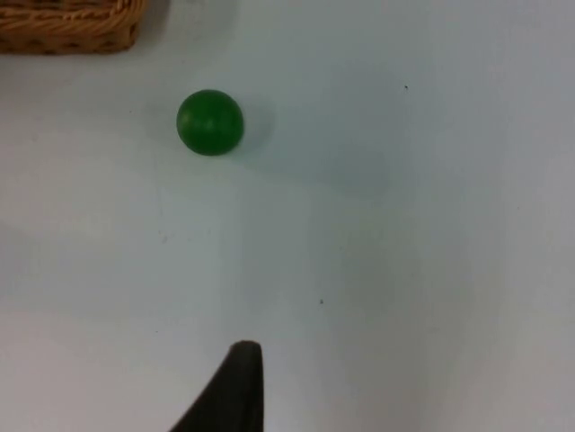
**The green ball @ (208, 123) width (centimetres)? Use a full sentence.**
Edge to edge, the green ball @ (208, 123) spans 4.5 centimetres.

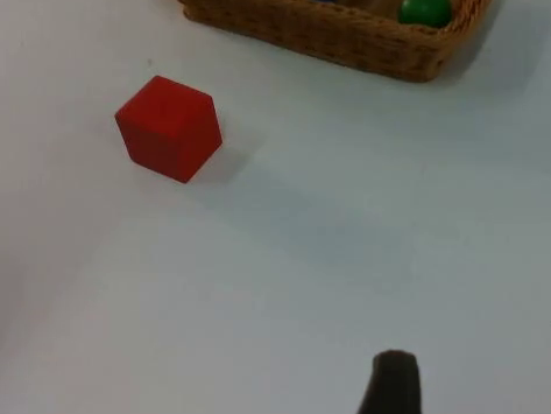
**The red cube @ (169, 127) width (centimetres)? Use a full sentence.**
Edge to edge, the red cube @ (169, 127) spans 6.7 centimetres.

